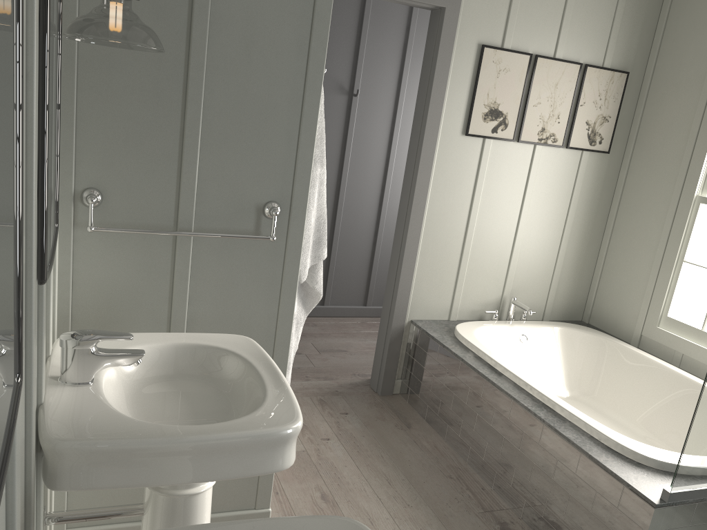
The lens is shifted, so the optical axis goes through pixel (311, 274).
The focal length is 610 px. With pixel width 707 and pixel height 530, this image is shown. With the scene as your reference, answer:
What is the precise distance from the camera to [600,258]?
3789 millimetres

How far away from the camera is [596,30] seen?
11.0 ft

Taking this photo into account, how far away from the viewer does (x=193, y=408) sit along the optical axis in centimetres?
148

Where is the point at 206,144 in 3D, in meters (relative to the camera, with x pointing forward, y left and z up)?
(1.84, 0.31, 0.39)

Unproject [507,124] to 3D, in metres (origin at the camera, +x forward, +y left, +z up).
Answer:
(3.31, -1.07, 0.81)

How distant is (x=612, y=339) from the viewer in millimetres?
3494

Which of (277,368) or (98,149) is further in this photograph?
(98,149)

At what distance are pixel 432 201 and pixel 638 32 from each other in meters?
1.53

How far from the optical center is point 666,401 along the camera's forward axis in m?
3.08

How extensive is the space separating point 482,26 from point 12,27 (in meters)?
2.98

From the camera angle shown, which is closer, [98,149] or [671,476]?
[98,149]

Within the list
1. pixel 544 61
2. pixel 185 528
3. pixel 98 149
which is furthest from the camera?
pixel 544 61

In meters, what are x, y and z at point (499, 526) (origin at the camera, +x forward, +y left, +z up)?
(2.51, -0.77, -1.04)

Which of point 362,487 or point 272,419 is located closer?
point 272,419

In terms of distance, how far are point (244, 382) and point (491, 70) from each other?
239 cm

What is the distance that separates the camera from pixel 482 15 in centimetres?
310

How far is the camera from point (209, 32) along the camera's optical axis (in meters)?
1.75

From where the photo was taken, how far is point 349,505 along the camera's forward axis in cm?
252

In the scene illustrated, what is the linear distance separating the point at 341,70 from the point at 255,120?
8.63 feet

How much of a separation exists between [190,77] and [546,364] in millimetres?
2672

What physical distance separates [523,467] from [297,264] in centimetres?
137

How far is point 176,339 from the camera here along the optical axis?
1678 millimetres

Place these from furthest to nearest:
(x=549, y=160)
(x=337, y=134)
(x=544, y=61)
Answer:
(x=337, y=134) > (x=549, y=160) > (x=544, y=61)
